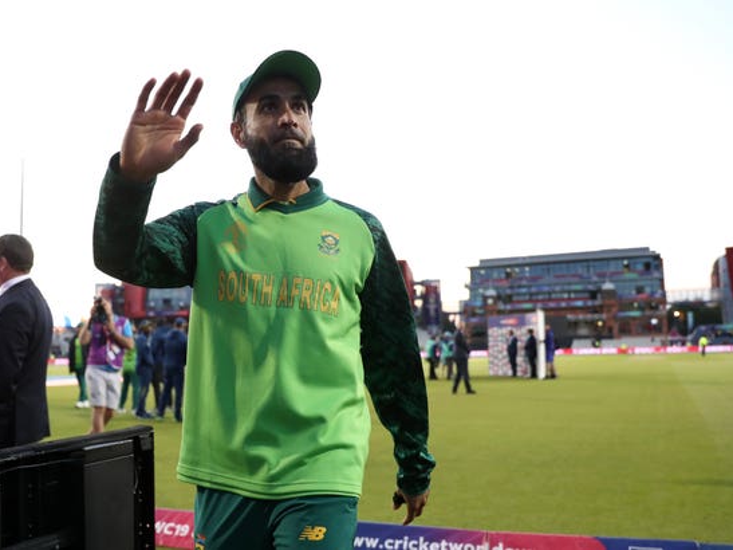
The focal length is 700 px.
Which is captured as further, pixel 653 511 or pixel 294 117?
pixel 653 511

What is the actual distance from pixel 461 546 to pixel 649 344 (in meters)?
72.8

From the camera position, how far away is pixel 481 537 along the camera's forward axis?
13.4ft

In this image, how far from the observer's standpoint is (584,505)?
221 inches

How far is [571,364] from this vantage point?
3647 cm

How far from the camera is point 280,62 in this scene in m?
2.12

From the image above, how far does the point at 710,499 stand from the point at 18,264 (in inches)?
216

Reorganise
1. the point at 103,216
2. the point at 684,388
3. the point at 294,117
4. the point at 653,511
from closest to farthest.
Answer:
the point at 103,216 < the point at 294,117 < the point at 653,511 < the point at 684,388

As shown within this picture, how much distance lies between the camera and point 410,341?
231 cm

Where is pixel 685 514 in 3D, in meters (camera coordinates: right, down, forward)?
(2.41, 1.81, 5.28)

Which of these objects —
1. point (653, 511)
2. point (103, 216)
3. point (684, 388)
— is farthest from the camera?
point (684, 388)

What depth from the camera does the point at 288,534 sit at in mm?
1792

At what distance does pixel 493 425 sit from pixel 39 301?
8.38 metres

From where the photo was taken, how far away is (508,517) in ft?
17.1

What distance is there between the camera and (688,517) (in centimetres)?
520

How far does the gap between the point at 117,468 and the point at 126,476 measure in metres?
0.06

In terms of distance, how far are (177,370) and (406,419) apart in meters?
10.3

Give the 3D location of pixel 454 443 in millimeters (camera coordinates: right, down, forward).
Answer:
(1173, 2234, 9253)

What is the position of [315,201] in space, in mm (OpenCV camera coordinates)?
(-157, -225, 2145)

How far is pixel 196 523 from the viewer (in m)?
1.96

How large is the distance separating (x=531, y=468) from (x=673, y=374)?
18411 millimetres

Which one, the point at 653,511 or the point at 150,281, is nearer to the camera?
the point at 150,281
